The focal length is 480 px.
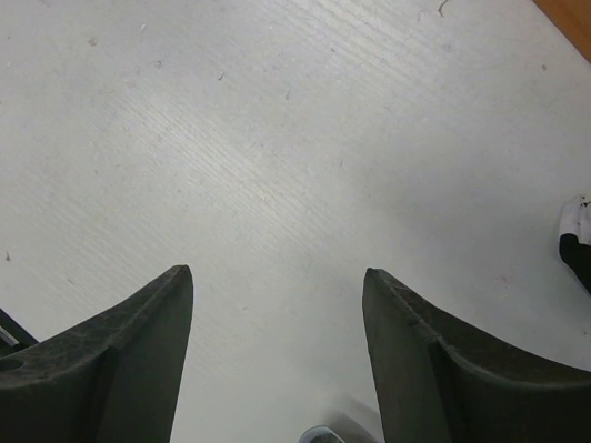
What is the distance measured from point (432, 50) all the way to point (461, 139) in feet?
0.149

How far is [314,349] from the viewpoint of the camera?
0.279 m

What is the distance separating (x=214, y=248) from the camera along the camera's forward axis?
0.281m

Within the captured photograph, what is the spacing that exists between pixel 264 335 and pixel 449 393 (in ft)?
0.718

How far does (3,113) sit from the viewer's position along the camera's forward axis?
29.9 centimetres

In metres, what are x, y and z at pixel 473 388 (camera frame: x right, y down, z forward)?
(0.024, 0.022, 0.065)

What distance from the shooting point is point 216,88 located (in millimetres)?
263

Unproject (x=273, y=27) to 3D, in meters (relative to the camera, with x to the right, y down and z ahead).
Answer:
(-0.011, -0.101, 0.250)

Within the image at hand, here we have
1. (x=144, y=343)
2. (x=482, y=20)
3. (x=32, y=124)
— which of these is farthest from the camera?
(x=32, y=124)

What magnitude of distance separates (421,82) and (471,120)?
0.031m

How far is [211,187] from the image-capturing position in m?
0.275

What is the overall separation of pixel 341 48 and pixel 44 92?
18.2 centimetres

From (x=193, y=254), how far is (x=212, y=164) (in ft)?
0.181

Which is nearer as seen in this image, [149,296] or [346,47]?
[149,296]

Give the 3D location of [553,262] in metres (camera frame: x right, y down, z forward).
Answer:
(0.128, 0.020, 0.240)

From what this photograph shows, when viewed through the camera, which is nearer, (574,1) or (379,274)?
(379,274)

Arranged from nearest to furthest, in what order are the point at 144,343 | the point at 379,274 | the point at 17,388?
the point at 17,388
the point at 144,343
the point at 379,274

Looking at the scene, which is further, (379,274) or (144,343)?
(379,274)

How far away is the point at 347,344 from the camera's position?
0.273m

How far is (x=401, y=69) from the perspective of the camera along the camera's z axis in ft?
0.785

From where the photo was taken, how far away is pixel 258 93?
0.848ft

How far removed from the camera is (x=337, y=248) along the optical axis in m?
0.264

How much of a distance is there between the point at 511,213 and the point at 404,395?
0.169 metres
